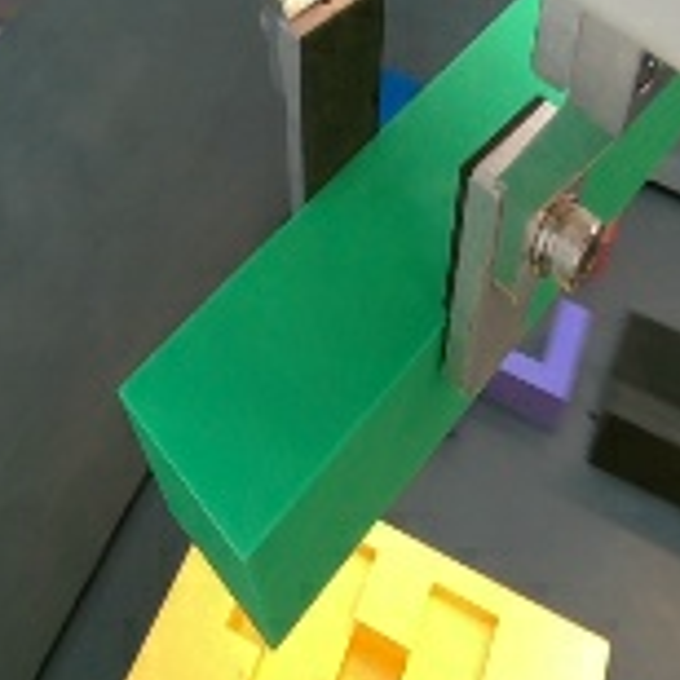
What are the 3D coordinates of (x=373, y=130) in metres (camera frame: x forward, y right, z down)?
(0.172, 0.008, -0.038)

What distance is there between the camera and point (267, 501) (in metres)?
0.133

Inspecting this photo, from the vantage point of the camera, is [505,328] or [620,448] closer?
[505,328]

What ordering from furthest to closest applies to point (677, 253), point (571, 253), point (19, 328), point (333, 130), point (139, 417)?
point (677, 253) → point (19, 328) → point (333, 130) → point (139, 417) → point (571, 253)

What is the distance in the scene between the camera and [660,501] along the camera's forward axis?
0.461 m

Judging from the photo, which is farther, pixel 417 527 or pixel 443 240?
pixel 417 527

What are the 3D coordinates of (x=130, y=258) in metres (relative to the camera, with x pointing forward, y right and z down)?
(0.480, -0.143, -0.041)

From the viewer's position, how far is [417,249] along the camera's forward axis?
160 mm

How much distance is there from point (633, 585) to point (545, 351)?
0.148 meters

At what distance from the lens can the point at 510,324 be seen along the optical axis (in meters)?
0.147

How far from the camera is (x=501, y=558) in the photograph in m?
0.443

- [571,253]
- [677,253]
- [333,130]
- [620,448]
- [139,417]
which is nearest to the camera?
[571,253]

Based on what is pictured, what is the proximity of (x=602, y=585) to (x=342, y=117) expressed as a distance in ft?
1.159

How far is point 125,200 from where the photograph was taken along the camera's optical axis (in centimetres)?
48.4

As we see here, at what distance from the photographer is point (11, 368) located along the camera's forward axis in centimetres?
41.7

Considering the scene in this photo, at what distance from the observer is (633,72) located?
10.2 cm

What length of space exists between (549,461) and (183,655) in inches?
10.46

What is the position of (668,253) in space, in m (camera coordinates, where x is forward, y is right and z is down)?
(0.572, 0.274, -0.054)

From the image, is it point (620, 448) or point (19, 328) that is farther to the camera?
point (620, 448)

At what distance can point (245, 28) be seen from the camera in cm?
57.6

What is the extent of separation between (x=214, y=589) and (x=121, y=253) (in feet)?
0.632

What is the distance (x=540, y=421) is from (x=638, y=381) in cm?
7.7

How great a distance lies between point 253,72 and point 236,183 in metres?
0.077
